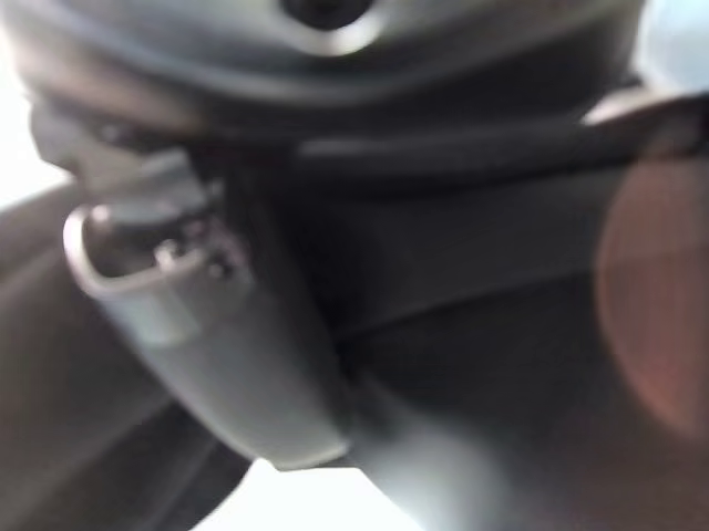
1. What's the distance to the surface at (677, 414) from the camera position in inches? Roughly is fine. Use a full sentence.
The distance between the camera and the surface at (677, 414) comes out to 2 inches.
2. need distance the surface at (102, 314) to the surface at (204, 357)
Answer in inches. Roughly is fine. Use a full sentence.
From the surface at (102, 314) to the surface at (204, 357) it is 1 inch.
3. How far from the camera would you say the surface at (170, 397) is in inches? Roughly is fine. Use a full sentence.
In camera coordinates, the surface at (170, 397) has a depth of 3 inches.
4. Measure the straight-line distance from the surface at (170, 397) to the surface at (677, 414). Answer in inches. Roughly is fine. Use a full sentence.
The estimated distance from the surface at (677, 414) to the surface at (170, 397) is 4 inches.
